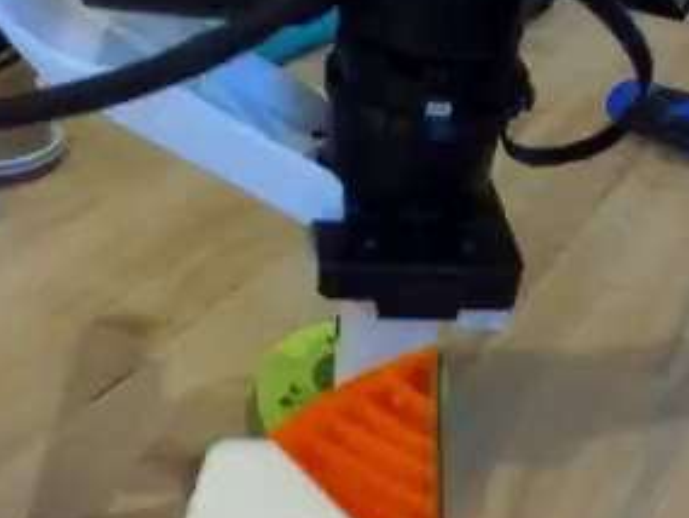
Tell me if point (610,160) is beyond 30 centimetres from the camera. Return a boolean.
True
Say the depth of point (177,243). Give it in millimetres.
Approximately 538 millimetres.
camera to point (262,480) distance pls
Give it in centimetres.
Approximately 16.6 centimetres.
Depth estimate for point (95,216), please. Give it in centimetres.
Approximately 56.0 centimetres.
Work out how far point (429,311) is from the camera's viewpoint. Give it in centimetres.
Approximately 27.8 centimetres.
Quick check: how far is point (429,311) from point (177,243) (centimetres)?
Approximately 28.9 centimetres.
